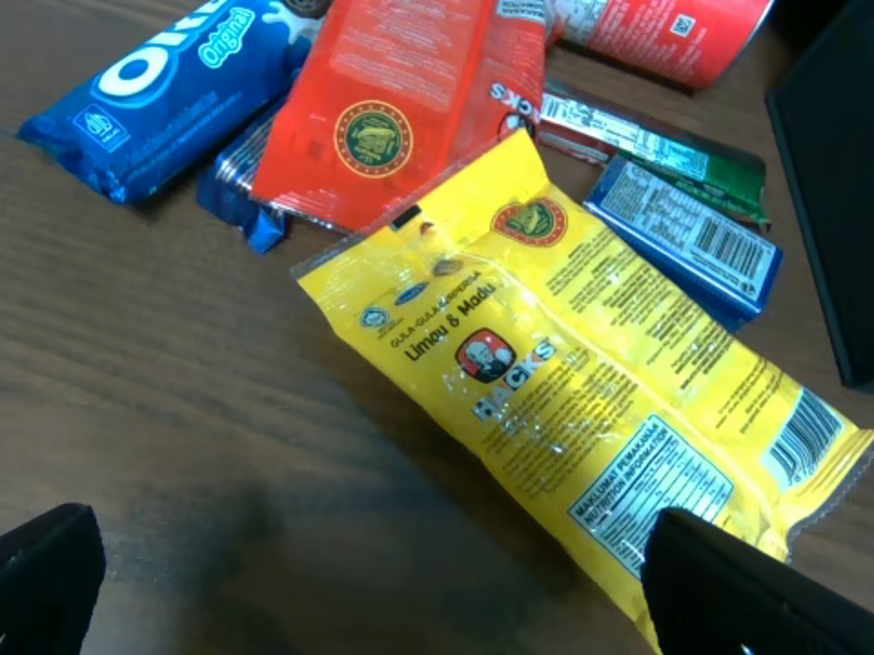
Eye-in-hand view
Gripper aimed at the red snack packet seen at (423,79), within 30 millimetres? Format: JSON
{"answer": false}
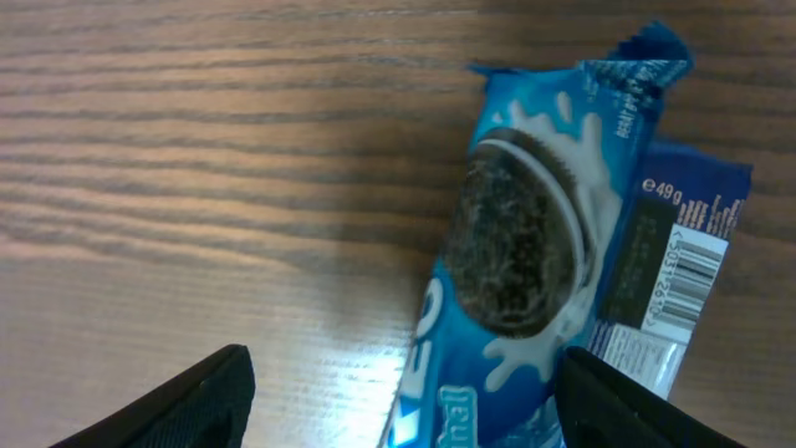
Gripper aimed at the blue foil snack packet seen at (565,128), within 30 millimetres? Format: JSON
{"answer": false}
